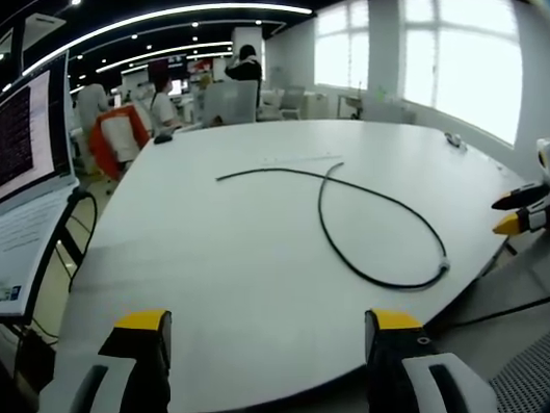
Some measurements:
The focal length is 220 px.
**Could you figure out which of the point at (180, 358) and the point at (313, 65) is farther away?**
the point at (313, 65)

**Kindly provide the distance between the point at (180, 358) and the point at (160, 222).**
0.293 m

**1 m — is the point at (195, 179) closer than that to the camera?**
yep

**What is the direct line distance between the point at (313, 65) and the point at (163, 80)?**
3.002 m

